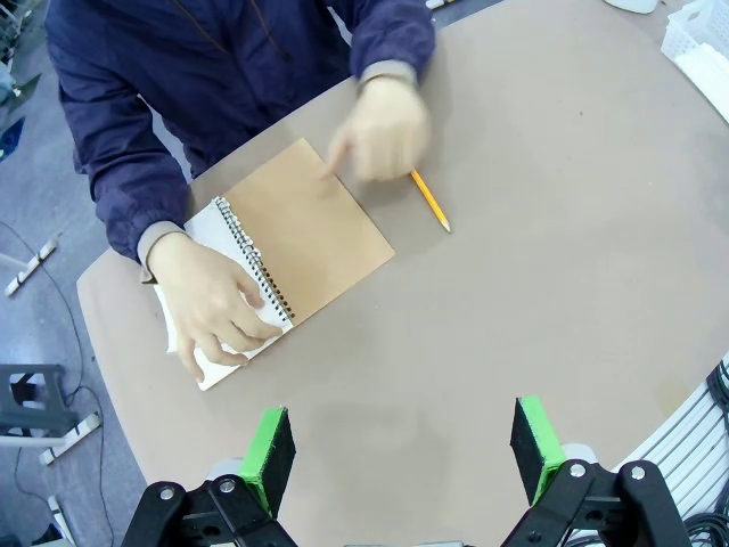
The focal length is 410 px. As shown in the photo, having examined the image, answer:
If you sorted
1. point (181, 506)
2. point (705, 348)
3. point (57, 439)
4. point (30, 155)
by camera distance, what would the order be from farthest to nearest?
point (30, 155) > point (57, 439) > point (705, 348) > point (181, 506)

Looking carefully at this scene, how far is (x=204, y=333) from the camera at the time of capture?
1.256 feet

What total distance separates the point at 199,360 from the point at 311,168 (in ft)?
0.911

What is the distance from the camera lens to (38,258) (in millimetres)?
1653

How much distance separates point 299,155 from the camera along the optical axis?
0.517 m

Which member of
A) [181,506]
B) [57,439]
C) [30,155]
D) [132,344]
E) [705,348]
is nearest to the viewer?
[181,506]

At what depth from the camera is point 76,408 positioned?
1.456 metres

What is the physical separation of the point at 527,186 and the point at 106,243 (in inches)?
70.32

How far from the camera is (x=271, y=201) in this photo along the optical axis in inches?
19.95

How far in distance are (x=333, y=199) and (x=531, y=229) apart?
236mm

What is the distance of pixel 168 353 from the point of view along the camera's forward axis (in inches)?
18.99

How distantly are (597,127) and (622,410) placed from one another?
13.93 inches

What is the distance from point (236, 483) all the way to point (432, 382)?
0.349 m

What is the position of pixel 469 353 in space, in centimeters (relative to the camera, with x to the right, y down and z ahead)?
(11.1, 7.9, 42.0)

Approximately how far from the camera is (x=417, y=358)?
1.408 ft

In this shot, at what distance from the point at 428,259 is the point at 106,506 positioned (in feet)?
5.873

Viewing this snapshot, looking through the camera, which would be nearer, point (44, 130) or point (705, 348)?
point (705, 348)

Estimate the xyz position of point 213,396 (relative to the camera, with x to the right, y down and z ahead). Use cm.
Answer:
(-18.0, 14.0, 45.8)

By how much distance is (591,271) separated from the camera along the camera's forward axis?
0.416 meters

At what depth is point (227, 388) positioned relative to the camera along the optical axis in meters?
0.457

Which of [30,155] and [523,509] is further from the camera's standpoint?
[30,155]

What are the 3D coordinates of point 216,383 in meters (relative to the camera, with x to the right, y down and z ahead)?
(-0.175, 0.124, 0.461)

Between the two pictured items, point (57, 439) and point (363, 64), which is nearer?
point (363, 64)
